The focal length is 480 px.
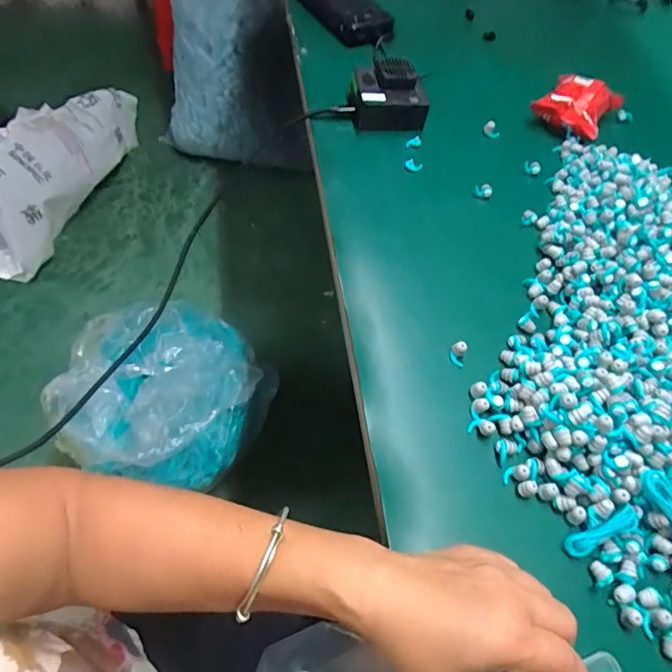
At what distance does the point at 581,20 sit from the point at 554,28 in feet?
0.147

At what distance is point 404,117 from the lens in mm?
537

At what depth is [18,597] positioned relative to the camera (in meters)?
0.258

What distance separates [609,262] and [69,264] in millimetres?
1265

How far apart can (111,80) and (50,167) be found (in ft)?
1.784

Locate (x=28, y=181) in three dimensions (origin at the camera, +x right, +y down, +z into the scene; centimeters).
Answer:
(-71.7, -36.0, 112.2)

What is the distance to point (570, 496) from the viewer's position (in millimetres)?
336

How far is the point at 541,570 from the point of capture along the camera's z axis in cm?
33.1

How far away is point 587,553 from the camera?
322 mm

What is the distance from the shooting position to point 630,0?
0.796 metres

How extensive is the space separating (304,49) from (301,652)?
676 millimetres

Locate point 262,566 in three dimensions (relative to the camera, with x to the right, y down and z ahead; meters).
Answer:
(-0.041, 0.129, 0.271)

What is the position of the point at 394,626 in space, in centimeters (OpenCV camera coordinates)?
(3.1, 15.4, 25.6)

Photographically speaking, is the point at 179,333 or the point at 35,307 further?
the point at 35,307

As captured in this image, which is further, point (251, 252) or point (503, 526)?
point (251, 252)

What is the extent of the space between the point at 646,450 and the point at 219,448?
67.8cm

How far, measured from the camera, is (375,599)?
0.260 metres

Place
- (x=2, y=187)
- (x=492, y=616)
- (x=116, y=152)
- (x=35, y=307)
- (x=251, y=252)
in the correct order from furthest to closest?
(x=251, y=252), (x=116, y=152), (x=35, y=307), (x=2, y=187), (x=492, y=616)

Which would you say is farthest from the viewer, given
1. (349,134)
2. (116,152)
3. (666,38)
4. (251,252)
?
(251,252)

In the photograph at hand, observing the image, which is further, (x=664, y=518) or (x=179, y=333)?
(x=179, y=333)

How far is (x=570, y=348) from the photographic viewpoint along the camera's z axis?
397 mm

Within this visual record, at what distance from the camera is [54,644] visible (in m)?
0.313

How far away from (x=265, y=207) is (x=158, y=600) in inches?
54.86
